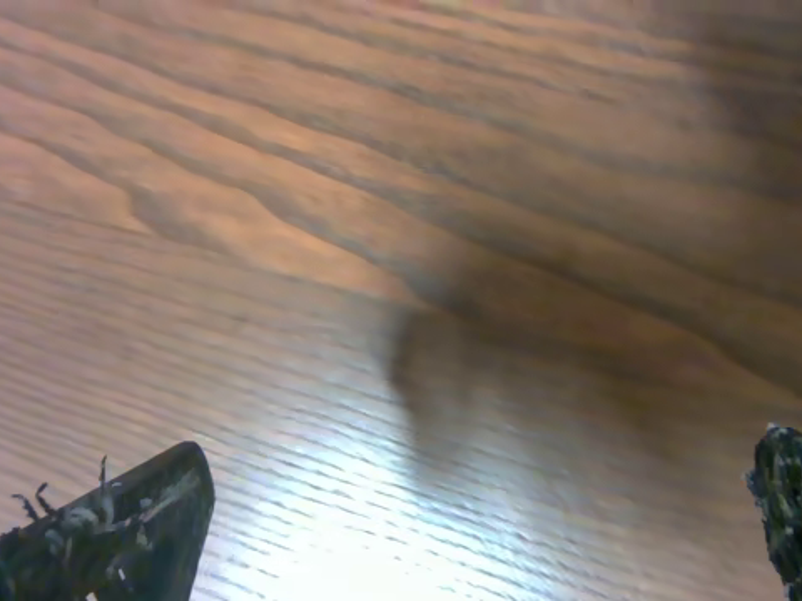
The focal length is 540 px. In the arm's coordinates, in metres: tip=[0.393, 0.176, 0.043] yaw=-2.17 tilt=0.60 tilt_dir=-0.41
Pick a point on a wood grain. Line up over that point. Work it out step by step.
Wood grain: pixel (445, 251)
Spot straight below the gripper: (492, 459)
Error right in the image ≈ -0.012 m
Error up in the image ≈ 0.057 m
Image right, in the arm's axes = (cos(yaw), sin(yaw)) = (cos(-2.17), sin(-2.17)) = (-0.564, -0.826)
Image up, in the arm's axes = (-sin(yaw), cos(yaw)) = (0.826, -0.564)
Move = error right · image right + error up · image up = -0.012 · (-0.564, -0.826) + 0.057 · (0.826, -0.564) = (0.054, -0.022) m
Target = tip + move = (0.393, 0.176) + (0.054, -0.022) = (0.447, 0.154) m
Distance to move = √(0.054² + (-0.022)²) = 0.058 m
Lined up before the move (within 0.02 m)? 0.058 ≥ 0.02, so no
